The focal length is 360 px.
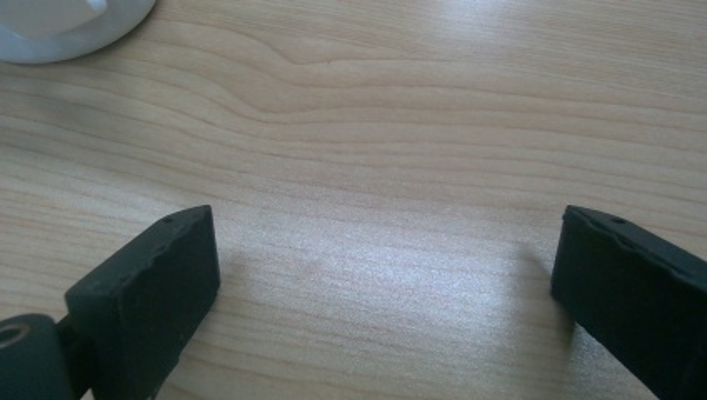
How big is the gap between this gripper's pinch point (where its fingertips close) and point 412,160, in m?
0.025

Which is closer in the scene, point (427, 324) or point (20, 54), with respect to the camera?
point (427, 324)

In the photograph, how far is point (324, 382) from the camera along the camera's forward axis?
8.9cm

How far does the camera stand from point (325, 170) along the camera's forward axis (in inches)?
4.59

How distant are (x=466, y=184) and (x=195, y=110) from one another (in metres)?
0.096

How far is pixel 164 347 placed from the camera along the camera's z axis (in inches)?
2.66

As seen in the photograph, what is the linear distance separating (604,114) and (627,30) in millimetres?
49

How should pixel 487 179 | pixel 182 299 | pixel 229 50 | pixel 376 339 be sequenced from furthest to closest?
pixel 229 50, pixel 487 179, pixel 376 339, pixel 182 299

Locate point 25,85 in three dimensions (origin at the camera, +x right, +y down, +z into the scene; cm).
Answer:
(-12.1, -4.3, 13.3)

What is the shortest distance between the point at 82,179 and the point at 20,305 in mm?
40

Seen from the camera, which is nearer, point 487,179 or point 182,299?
point 182,299

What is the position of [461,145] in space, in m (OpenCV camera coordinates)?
(0.036, -0.018, 0.121)

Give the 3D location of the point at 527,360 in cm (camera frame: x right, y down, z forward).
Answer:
(4.5, 4.1, 9.1)

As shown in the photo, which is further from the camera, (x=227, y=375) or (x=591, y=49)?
(x=591, y=49)

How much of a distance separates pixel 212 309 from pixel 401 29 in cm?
12.5

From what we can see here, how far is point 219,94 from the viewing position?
0.131 meters

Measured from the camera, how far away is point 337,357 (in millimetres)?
92

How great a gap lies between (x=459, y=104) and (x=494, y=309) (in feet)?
0.234

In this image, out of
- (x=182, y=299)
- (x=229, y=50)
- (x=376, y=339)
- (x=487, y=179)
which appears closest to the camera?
(x=182, y=299)

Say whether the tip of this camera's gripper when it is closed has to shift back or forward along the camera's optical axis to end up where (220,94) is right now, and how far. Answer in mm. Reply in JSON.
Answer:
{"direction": "forward", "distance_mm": 19}

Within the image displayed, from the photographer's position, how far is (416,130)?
0.406 feet

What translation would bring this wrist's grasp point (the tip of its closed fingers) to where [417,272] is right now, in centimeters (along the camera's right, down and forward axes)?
(0.9, 1.2, -1.1)

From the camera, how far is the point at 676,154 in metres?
0.120

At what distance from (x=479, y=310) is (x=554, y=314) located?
20mm

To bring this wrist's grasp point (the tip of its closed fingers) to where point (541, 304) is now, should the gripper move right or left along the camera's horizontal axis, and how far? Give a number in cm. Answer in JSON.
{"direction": "right", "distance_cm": 4.2}

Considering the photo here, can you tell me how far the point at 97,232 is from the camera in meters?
0.107

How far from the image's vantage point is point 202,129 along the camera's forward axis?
4.88 inches
